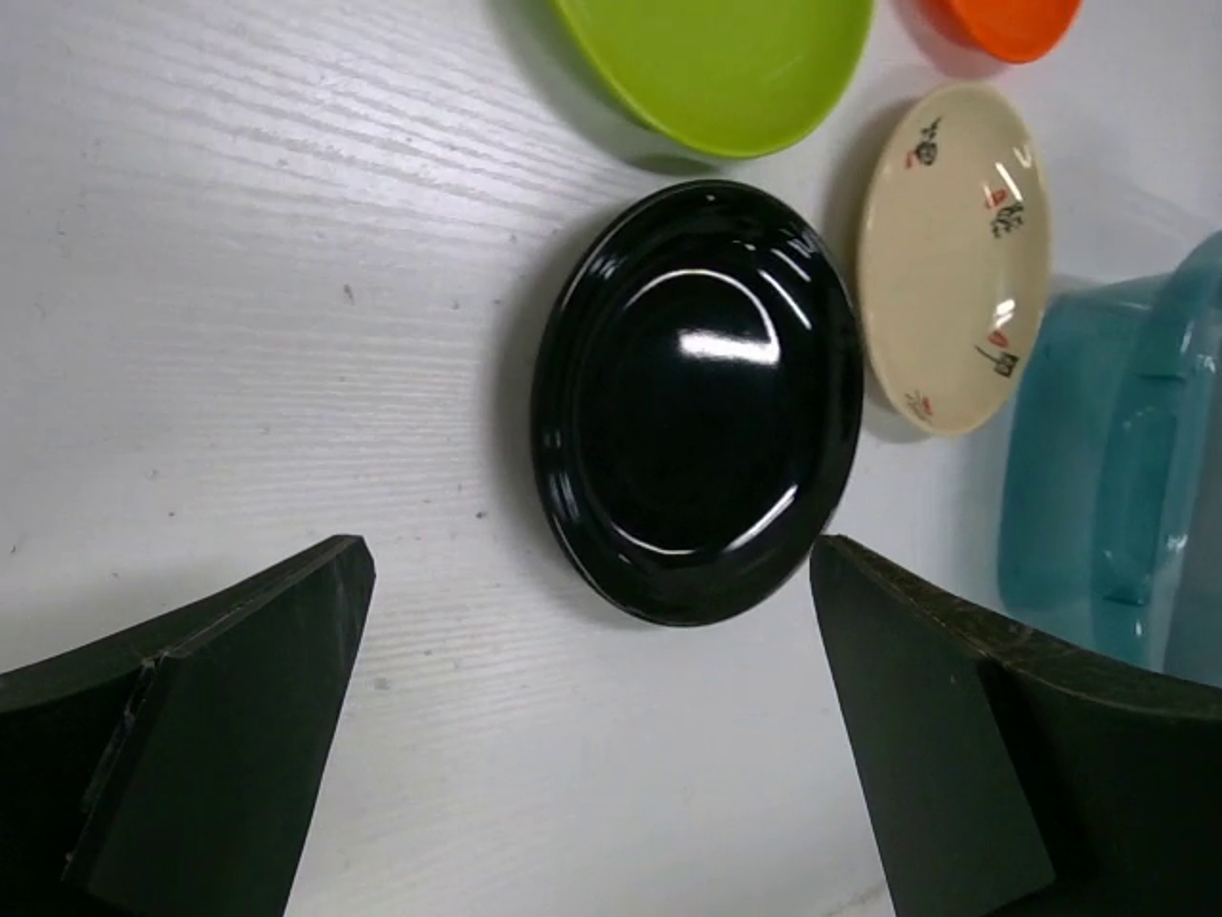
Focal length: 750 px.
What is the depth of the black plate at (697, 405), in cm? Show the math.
Real span: about 14.7 cm
Edges: (697, 182), (697, 623)
Span in pixels = 623 - 182 = 441 px
Depth = focal length * real span / span in pixels = 750 * 14.7 / 441 = 25.0 cm
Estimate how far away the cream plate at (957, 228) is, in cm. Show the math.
Real span: about 15.2 cm
Edges: (953, 85), (953, 434)
Span in pixels = 434 - 85 = 349 px
Depth = focal length * real span / span in pixels = 750 * 15.2 / 349 = 32.7 cm
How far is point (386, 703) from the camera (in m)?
0.217
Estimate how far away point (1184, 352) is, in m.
0.319
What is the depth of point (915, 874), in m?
0.102
